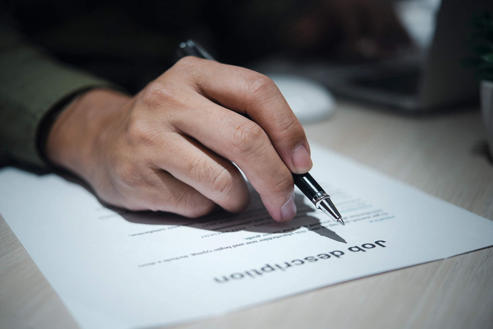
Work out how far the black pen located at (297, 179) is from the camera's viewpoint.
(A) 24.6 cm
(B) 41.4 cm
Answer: (A) 24.6 cm
